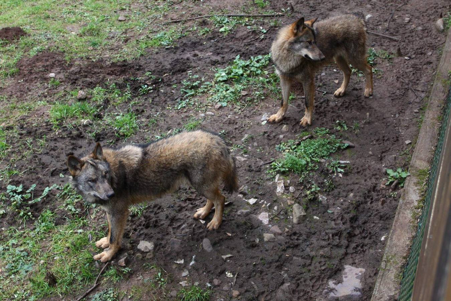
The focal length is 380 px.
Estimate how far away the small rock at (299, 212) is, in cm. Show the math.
Edge pixels: (297, 203), (297, 223)
Actual size ≈ 26.9 cm
Apparent size = 223 − 203 = 20 px
Depth = focal length × actual size / apparent size = 380 × 26.9 / 20 = 511.1 cm
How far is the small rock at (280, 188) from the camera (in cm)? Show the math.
Edge pixels: (280, 180), (280, 195)
Actual size ≈ 22.0 cm
Apparent size = 195 − 180 = 15 px
Depth = focal length × actual size / apparent size = 380 × 22.0 / 15 = 557.3 cm
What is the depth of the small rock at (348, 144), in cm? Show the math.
Edge pixels: (343, 141), (354, 147)
Actual size ≈ 20.5 cm
Apparent size = √((354 − 343)² + (147 − 141)²) = 13 px
Depth = focal length × actual size / apparent size = 380 × 20.5 / 13 = 599.2 cm
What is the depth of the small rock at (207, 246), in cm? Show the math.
Edge pixels: (204, 238), (209, 252)
Actual size ≈ 18.3 cm
Apparent size = √((209 − 204)² + (252 − 238)²) = 15 px
Depth = focal length × actual size / apparent size = 380 × 18.3 / 15 = 463.6 cm
